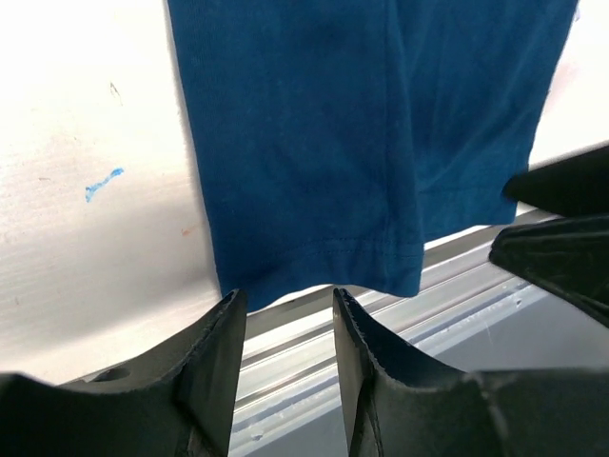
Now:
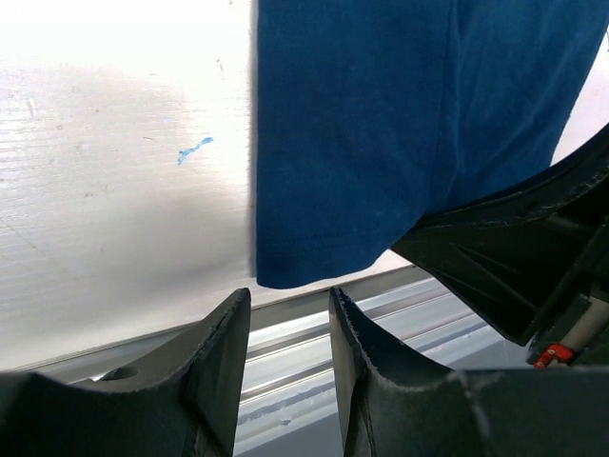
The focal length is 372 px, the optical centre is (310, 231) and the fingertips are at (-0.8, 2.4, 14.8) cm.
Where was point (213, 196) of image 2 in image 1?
[137, 229]
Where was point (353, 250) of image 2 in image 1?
[313, 262]
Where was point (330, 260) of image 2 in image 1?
[292, 274]
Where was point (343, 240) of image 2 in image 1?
[302, 254]
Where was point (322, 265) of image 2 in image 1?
[284, 280]
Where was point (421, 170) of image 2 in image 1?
[373, 178]
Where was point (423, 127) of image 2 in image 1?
[370, 134]
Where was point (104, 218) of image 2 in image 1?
[11, 267]
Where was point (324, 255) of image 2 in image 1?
[284, 271]
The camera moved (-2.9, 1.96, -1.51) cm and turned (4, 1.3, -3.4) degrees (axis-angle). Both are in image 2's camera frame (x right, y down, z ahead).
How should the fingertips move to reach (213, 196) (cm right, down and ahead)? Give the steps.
Same point in image 1: (137, 229)
Lens distortion: small
Corrected for the turn = (137, 229) rotated by (-4, -1.3, 3.4) degrees = (126, 244)
Disparity in x = 126 - 213 = -87 px
Pixels from centre = 126 - 310 = -184 px
Depth = (focal length · move right - pixels from centre · move ahead) / disparity = (372 · (-2.9) - (-184) · (-1.51)) / (-87) = (-1078.8 - 277.84) / (-87) = -1356.64 / (-87) = 15.6 cm
Right of the camera = (x - centre x) · depth / focal length = (213 - 310) · 15.6 / 372 = -4.1 cm
Down from the camera = (y - centre y) · depth / focal length = (196 - 231) · 15.6 / 372 = -1.5 cm
From the fingertips = (right, down, depth) - fingertips = (-4.1, -1.5, 15.6) - (-0.8, 2.4, 14.8) = (-3.3, -3.9, 0.8) cm
Would the fingertips close on that exact spot? no
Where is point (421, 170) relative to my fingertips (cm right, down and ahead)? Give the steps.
Same point in image 1: (373, 178)
Lens distortion: small
Corrected for the turn = (373, 178) rotated by (-4, -1.3, 3.4) degrees = (366, 208)
Disparity in x = 366 - 421 = -55 px
Pixels from centre = 366 - 310 = 56 px
Depth = (focal length · move right - pixels from centre · move ahead) / disparity = (372 · (-2.9) - 56 · (-1.51)) / (-55) = (-1078.8 - (-84.56)) / (-55) = -994.24 / (-55) = 18.1 cm
Right of the camera = (x - centre x) · depth / focal length = (421 - 310) · 18.1 / 372 = 5.4 cm
Down from the camera = (y - centre y) · depth / focal length = (170 - 231) · 18.1 / 372 = -3.0 cm
From the fingertips = (right, down, depth) - fingertips = (5.4, -3.0, 18.1) - (-0.8, 2.4, 14.8) = (6.2, -5.4, 3.3) cm
Would the fingertips close on that exact spot? no
